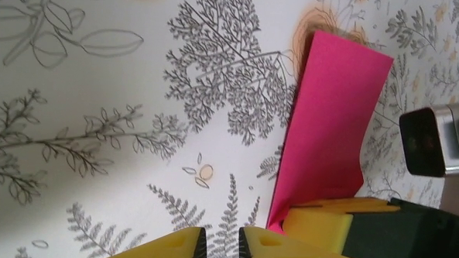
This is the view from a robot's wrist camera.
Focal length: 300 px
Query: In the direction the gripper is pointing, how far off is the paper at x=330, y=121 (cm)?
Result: 10.3 centimetres
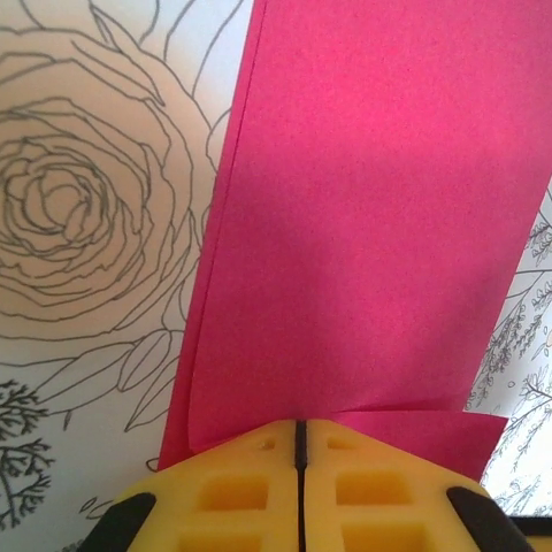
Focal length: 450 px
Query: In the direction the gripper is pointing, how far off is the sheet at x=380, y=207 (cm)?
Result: 1.7 centimetres
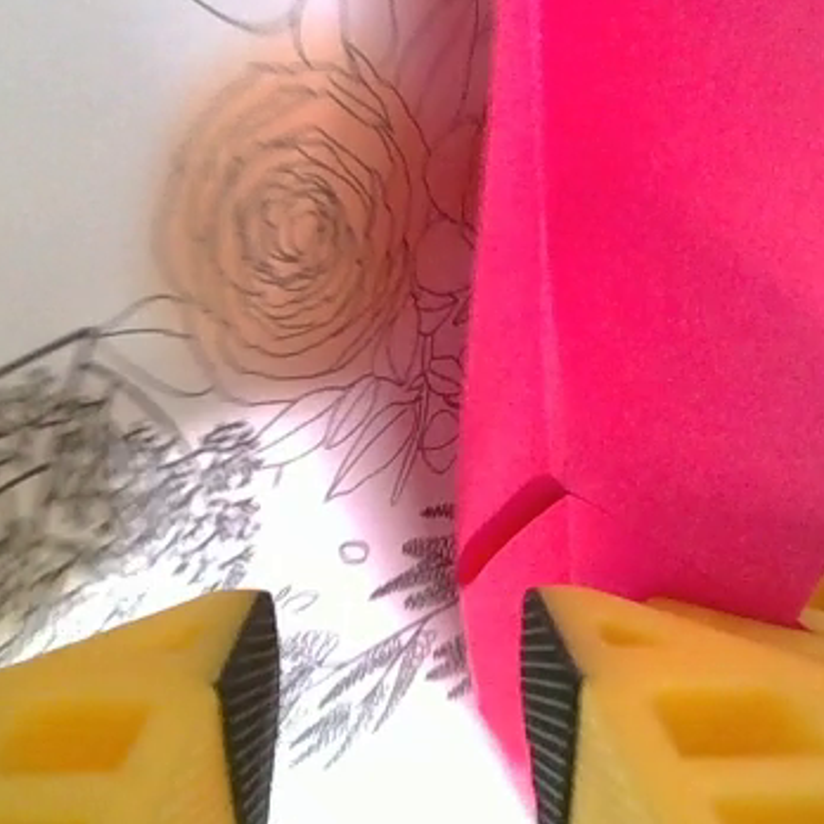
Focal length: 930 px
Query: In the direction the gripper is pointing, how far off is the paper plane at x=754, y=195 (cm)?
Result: 3.2 centimetres
